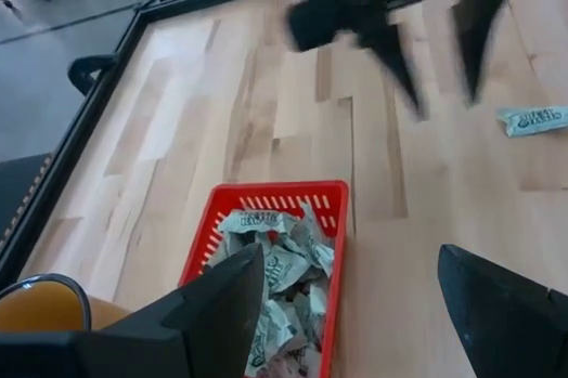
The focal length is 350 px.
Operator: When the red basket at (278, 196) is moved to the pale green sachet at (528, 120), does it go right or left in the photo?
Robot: right
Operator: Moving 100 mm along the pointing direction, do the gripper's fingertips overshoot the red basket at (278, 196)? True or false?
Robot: false
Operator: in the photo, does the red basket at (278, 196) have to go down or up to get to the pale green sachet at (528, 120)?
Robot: up
